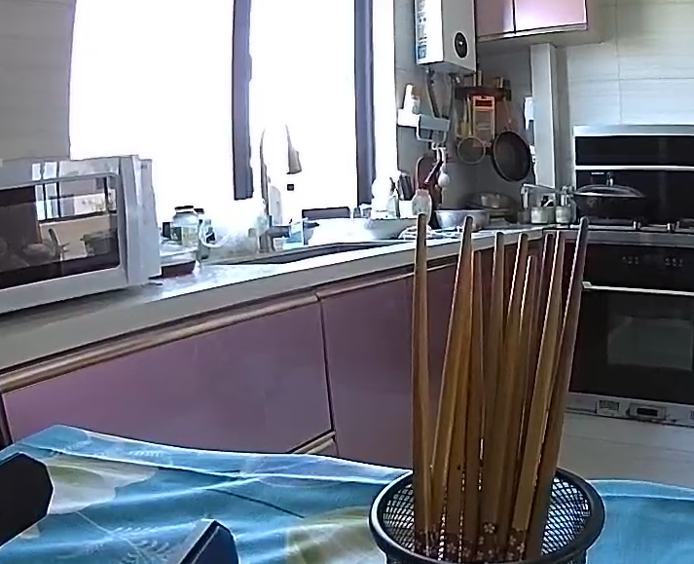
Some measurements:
From the lens, pixel (20, 111) is about 4.1 ft away.
Judging by eye, pixel (485, 99) is 9.4 ft from the camera.
The additional distance from the camera to pixel (669, 263), beyond pixel (139, 238), is 3.2 ft.
From pixel (682, 467) to pixel (669, 263) it is 2.6 ft.
The picture puts pixel (682, 467) at a depth of 5.8 ft.
